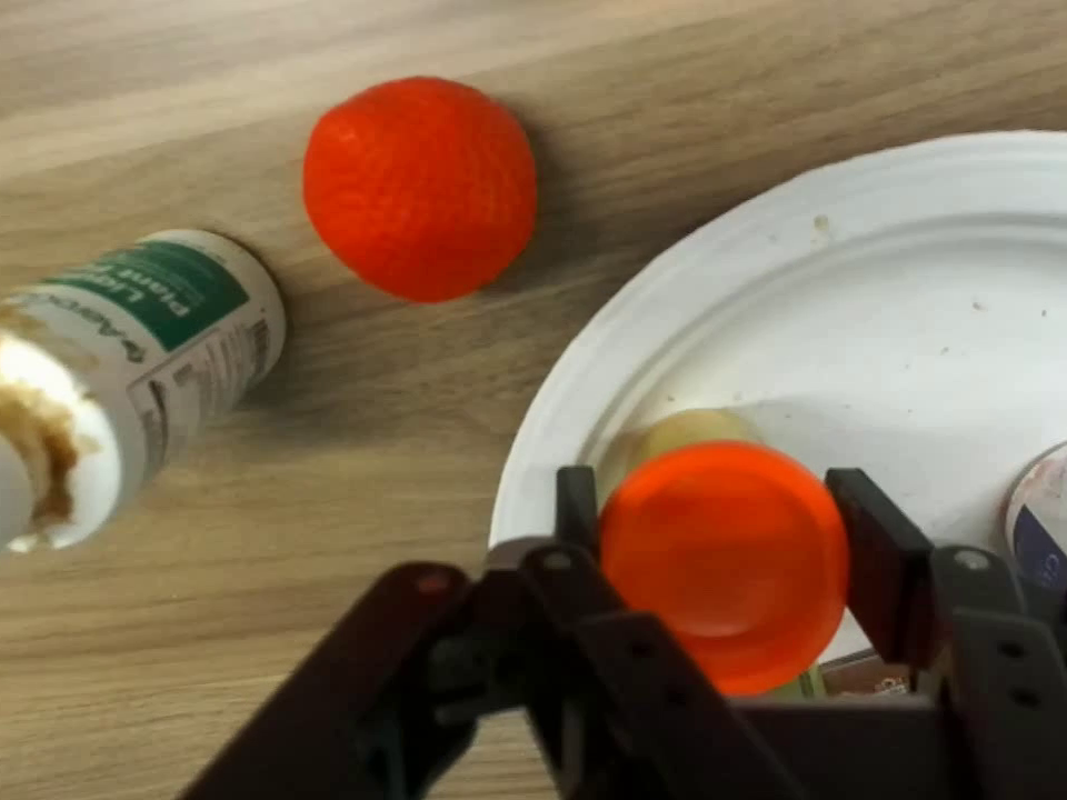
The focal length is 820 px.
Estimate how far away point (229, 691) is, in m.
0.251
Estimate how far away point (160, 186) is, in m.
0.189
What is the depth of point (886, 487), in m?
0.208
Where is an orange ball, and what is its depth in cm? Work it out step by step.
Pixel: (421, 189)
Edge pixels: (302, 190), (536, 190)
Span in the image = 536 - 302 = 234 px
Actual span: about 4.3 cm
Distance = focal length * actual span / span in the image = 820 * 4.3 / 234 = 15.1 cm
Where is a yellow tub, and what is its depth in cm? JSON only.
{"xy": [721, 566], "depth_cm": 15.8}
